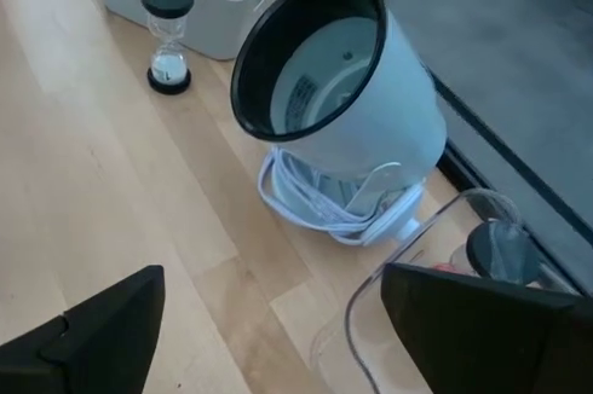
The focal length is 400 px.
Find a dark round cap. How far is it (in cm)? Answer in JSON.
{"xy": [500, 242], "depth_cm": 25.9}
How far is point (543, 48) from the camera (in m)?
2.09
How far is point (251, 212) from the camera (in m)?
0.36
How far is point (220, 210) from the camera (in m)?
0.36
